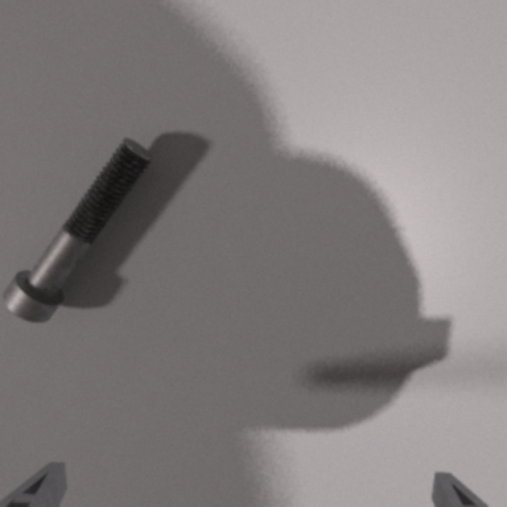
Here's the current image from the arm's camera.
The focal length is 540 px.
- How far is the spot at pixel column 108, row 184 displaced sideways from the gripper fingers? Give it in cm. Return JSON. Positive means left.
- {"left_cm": 3.1}
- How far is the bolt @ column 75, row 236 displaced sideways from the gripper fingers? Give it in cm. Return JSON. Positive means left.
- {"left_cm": 4.0}
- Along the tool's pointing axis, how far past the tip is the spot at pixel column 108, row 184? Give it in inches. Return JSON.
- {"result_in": 1.1}
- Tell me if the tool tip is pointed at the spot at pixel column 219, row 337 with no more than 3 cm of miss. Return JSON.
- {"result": true}
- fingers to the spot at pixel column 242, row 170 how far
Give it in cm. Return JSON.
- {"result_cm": 6.7}
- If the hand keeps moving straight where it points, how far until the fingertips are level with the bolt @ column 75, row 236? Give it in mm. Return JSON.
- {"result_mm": 27}
